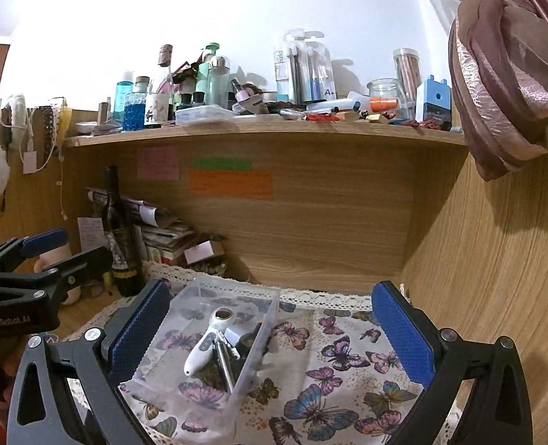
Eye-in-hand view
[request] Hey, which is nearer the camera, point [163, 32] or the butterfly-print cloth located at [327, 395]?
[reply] butterfly-print cloth located at [327, 395]
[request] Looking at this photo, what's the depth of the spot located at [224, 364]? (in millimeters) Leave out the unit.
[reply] 295
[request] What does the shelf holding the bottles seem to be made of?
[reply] Wood or wood-look board
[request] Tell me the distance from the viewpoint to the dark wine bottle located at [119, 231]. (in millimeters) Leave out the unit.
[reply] 429
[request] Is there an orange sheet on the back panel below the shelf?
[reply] Yes, an orange sheet is on the back panel below the shelf.
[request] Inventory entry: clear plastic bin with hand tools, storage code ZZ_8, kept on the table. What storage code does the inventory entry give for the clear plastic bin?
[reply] The storage code given for the bin is ZZ_8.
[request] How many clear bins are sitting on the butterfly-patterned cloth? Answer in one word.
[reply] One
